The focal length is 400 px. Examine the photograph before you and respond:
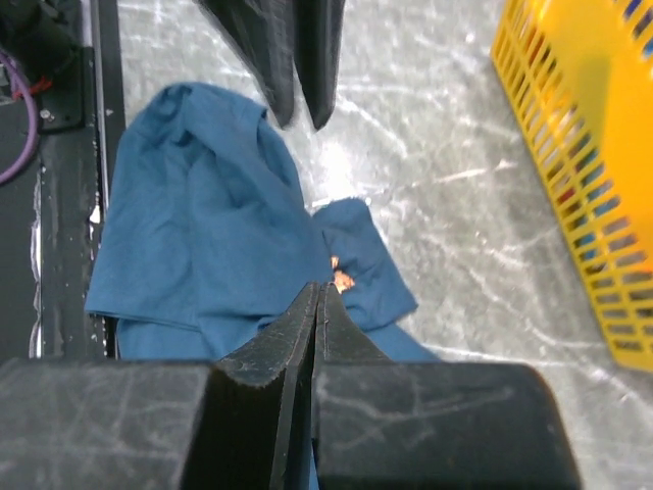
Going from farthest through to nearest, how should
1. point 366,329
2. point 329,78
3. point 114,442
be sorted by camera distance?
1. point 366,329
2. point 329,78
3. point 114,442

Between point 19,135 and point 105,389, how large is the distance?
559 millimetres

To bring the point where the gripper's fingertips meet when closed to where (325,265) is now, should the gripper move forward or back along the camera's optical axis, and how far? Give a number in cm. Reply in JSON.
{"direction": "forward", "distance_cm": 21.3}

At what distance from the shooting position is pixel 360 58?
491 millimetres

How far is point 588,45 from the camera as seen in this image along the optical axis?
0.312 metres

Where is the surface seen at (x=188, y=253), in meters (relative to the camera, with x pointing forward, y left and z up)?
(0.406, 0.148, -0.011)

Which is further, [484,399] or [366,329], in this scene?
[366,329]

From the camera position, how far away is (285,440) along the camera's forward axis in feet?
0.193

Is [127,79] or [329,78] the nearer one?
[329,78]

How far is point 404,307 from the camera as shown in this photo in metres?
0.395

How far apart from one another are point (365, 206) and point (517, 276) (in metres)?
0.173

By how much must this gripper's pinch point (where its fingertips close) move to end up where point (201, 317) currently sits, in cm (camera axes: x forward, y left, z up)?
(21.1, 11.4, -4.9)

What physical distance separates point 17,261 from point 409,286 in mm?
408

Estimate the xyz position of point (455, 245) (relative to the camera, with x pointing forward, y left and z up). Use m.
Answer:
(0.423, -0.128, -0.003)

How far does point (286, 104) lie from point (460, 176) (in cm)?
33.8

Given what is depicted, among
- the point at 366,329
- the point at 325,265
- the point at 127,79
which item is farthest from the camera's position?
the point at 127,79

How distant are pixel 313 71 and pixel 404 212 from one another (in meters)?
0.287

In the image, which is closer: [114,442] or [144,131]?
[114,442]

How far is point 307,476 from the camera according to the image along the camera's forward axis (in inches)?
3.29

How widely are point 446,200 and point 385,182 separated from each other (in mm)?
70

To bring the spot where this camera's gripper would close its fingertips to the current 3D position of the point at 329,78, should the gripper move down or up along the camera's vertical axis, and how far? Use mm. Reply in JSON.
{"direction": "up", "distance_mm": 84}

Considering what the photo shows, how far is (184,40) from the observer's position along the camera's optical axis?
50.1 centimetres

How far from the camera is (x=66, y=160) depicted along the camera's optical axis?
1.475 ft

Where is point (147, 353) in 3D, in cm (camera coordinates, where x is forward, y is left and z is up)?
(38.6, 18.1, -10.7)

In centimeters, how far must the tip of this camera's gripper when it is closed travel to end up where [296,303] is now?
3.3

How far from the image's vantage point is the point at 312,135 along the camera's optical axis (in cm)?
46.1

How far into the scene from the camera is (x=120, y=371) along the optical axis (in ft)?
0.110
